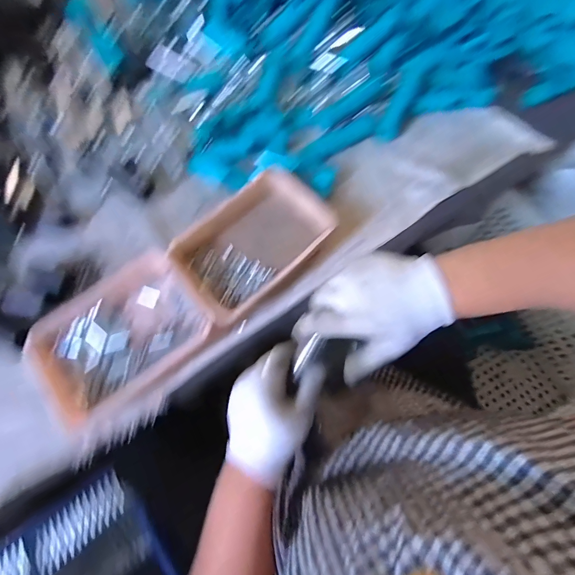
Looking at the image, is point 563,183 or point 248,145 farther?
point 563,183

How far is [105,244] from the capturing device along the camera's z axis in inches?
18.70

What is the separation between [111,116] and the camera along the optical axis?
1.755 feet

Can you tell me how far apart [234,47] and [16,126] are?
369 millimetres

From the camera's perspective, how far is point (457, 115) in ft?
1.77

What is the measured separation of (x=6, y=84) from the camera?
487 mm

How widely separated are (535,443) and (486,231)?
2.964 ft

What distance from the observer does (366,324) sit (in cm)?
26.8

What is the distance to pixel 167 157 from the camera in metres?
0.52

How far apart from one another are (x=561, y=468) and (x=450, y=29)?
0.59 m

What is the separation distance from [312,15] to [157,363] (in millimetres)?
607

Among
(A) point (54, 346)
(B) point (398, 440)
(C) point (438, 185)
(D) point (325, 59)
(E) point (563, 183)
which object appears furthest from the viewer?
(E) point (563, 183)

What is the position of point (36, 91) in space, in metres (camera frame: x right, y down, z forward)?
(-0.387, -0.302, 0.502)

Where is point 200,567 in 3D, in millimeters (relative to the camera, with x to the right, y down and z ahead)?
(-78, 250, 291)

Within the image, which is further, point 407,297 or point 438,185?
point 438,185

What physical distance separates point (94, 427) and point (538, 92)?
2.769 ft

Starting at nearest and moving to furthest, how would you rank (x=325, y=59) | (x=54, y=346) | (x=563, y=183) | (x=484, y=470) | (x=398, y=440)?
1. (x=484, y=470)
2. (x=398, y=440)
3. (x=54, y=346)
4. (x=325, y=59)
5. (x=563, y=183)

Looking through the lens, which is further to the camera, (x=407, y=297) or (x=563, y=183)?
(x=563, y=183)

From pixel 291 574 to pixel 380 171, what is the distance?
50.4 cm

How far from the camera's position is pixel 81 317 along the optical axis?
1.396 ft

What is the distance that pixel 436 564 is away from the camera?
18.0 centimetres

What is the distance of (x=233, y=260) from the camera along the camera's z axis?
0.46 metres

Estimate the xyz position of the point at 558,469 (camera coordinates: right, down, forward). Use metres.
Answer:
(0.162, 0.109, 0.195)
